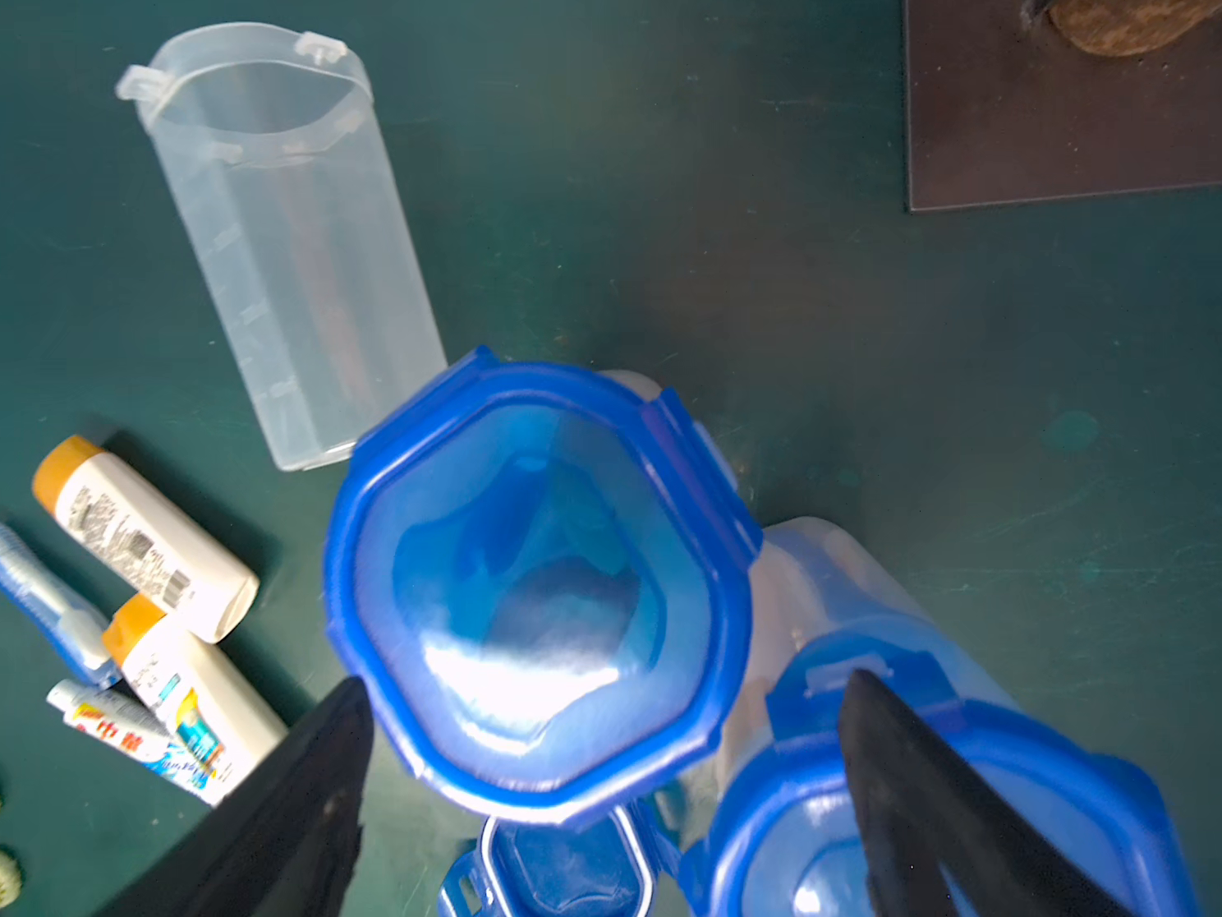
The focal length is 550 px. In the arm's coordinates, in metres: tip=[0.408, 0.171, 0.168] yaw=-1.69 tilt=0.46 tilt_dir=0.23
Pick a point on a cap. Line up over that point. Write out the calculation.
Cap: pixel (75, 449)
Where the gripper would land: (654, 507)
Offset right in the image ≈ -0.284 m
Offset up in the image ≈ 0.018 m
Image right, in the arm's axes = (cos(yaw), sin(yaw)) = (cos(-1.69), sin(-1.69)) = (-0.119, -0.993)
Image up, in the arm's axes = (-sin(yaw), cos(yaw)) = (0.993, -0.119)
Move = offset right × image right + offset up × image up = -0.284 × (-0.119, -0.993) + 0.018 × (0.993, -0.119) = (0.052, 0.280) m
Target = tip + move = (0.408, 0.171) + (0.052, 0.280) = (0.460, 0.451) m
Distance to move = √(0.052² + 0.280²) = 0.285 m
Lined up before moving (within 0.02 m)? 0.285 ≥ 0.02, so no
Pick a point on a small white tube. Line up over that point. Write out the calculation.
Small white tube: pixel (107, 507)
Where the gripper would land: (654, 507)
Offset right in the image ≈ -0.261 m
Offset up in the image ≈ -0.007 m
Image right, in the arm's axes = (cos(yaw), sin(yaw)) = (cos(-1.69), sin(-1.69)) = (-0.119, -0.993)
Image up, in the arm's axes = (-sin(yaw), cos(yaw)) = (0.993, -0.119)
Move = offset right × image right + offset up × image up = -0.261 × (-0.119, -0.993) + (-0.007) × (0.993, -0.119) = (0.024, 0.260) m
Target = tip + move = (0.408, 0.171) + (0.024, 0.260) = (0.432, 0.431) m
Distance to move = √(0.024² + 0.260²) = 0.261 m
Lined up before moving (within 0.02 m)? 0.261 ≥ 0.02, so no
